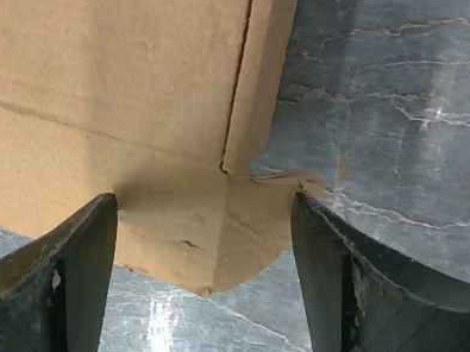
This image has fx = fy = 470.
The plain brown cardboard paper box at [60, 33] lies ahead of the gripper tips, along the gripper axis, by 3.6 cm.
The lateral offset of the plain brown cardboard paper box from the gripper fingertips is 4.3 cm left.
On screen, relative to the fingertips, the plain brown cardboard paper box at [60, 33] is higher.
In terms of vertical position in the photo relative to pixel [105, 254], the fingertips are further up.
